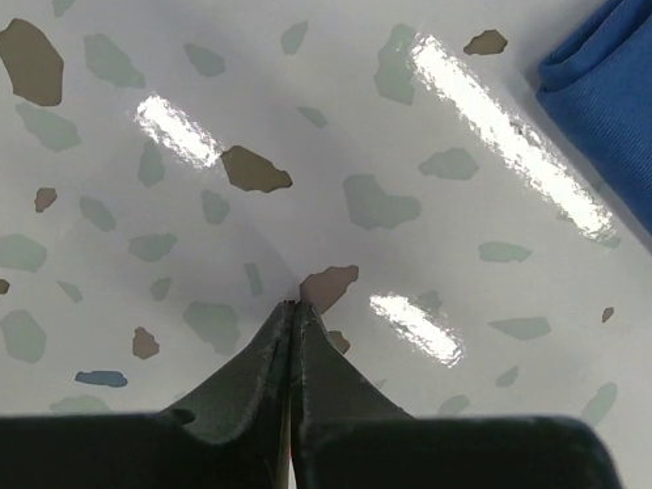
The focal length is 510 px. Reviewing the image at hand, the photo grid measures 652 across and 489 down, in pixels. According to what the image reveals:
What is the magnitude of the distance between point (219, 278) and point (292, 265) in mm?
22

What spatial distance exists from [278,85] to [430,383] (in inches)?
3.99

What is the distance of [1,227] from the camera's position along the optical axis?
0.143 m

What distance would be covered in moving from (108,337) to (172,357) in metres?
0.020

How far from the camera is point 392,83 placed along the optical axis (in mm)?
128

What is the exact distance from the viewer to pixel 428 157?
0.135 meters

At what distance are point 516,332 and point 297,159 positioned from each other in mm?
84

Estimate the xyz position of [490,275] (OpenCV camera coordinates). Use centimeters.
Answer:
(4.8, 0.9, 14.8)

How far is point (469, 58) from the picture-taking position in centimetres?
12.5

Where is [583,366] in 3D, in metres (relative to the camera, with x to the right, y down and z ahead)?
(0.080, 0.038, 0.160)

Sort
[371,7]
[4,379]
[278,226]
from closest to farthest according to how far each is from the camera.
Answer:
[371,7]
[278,226]
[4,379]

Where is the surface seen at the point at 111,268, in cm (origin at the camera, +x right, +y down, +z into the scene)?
(-6.2, 0.7, 14.8)

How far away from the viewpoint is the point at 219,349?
0.158 metres

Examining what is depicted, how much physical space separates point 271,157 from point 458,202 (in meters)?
0.052

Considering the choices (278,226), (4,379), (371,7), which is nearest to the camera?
(371,7)

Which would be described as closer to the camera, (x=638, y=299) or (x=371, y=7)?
(x=371, y=7)

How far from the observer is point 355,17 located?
0.122 metres

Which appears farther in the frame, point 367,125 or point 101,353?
point 101,353

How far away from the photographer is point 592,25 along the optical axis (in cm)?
11.6

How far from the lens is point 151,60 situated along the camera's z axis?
0.413 feet

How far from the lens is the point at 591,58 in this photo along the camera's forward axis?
0.109 metres

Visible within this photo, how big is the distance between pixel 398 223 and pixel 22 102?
4.11 inches

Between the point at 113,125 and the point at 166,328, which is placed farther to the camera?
the point at 166,328
